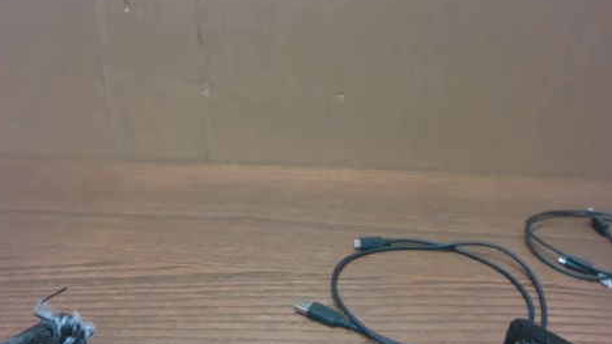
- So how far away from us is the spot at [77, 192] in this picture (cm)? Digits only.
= 54.7
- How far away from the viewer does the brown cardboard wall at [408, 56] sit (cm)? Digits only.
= 57.7
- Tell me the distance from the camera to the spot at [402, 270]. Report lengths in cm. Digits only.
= 41.3
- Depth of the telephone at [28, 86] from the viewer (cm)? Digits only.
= can't see any telephone
